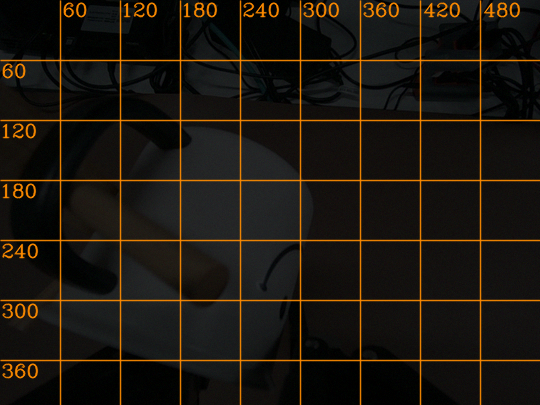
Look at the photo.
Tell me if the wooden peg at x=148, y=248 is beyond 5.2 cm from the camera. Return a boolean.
True
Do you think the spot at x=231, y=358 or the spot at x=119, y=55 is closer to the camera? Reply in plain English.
That would be the spot at x=231, y=358.
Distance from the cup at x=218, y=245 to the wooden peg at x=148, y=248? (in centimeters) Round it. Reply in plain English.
3 cm
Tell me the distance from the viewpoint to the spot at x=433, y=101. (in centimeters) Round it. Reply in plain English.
Its depth is about 50 cm.
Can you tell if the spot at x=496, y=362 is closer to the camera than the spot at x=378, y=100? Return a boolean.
True
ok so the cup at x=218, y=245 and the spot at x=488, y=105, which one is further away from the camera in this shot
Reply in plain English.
It's the spot at x=488, y=105.
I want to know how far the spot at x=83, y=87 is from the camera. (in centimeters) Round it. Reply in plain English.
Roughly 48 cm from the viewpoint.
